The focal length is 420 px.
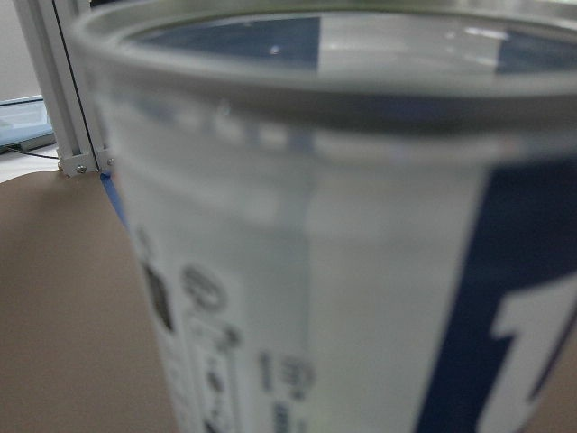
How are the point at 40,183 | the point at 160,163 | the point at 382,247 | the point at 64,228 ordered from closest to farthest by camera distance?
the point at 382,247 → the point at 160,163 → the point at 64,228 → the point at 40,183

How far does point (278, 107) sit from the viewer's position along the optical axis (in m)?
0.15

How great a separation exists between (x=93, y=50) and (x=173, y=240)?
15.3cm

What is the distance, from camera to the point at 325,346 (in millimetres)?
140

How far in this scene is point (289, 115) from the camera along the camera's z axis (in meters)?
0.15

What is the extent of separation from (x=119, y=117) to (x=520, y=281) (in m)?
0.20

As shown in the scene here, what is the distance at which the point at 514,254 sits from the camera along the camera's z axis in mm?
187

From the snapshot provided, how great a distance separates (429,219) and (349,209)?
3.5cm

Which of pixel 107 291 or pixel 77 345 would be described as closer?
pixel 77 345

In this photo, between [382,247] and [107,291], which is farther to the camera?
[107,291]

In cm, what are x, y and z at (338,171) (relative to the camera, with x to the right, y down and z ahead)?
(1.7, -1.6, 14.3)

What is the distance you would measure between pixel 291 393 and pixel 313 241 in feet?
0.17

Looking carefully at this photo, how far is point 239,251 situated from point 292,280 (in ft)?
0.07

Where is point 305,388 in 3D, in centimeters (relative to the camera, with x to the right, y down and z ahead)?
(0.6, 5.8, 14.2)

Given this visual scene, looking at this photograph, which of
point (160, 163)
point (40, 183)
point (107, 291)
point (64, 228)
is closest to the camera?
point (160, 163)

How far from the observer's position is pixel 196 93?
158 millimetres

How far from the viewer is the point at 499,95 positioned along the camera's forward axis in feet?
0.60

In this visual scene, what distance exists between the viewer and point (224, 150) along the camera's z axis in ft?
0.49

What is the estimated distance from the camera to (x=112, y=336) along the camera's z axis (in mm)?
283

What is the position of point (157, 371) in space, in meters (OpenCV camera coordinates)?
(-0.082, 0.096, 0.261)

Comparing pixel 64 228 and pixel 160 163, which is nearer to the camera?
pixel 160 163

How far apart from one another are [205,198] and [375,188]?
60 millimetres

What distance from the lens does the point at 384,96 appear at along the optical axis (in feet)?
0.52
